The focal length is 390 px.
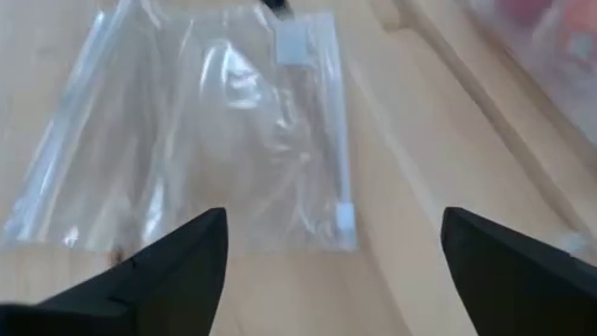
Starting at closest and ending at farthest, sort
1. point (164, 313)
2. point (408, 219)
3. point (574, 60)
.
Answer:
point (164, 313) → point (408, 219) → point (574, 60)

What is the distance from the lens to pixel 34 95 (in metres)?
0.27

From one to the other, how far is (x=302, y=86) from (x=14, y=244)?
196 mm

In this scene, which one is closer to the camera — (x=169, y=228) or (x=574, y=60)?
(x=169, y=228)

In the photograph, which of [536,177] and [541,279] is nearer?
[541,279]

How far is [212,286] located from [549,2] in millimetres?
300

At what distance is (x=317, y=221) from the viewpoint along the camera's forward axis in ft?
0.72

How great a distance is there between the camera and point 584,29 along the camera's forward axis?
0.836ft

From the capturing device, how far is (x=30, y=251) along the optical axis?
20.9 centimetres

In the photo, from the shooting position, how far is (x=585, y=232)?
21.9cm

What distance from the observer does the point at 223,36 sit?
11.88 inches

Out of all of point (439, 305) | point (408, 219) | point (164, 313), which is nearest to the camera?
point (164, 313)

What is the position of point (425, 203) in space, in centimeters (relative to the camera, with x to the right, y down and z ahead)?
(7.4, 2.1, 22.7)

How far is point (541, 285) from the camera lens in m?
0.07

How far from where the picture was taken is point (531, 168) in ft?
0.79

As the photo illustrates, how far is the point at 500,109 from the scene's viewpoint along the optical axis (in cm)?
26.8

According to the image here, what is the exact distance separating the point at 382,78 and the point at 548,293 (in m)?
0.23

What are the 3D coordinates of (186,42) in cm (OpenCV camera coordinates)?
(-8.6, -9.7, 29.8)

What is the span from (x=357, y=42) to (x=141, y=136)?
0.17 meters

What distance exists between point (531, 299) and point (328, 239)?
14.6 cm

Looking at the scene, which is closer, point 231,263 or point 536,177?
point 231,263

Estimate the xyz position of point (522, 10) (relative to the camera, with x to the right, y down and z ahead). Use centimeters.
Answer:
(17.0, -12.0, 29.0)

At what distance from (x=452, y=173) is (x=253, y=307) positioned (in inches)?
5.60
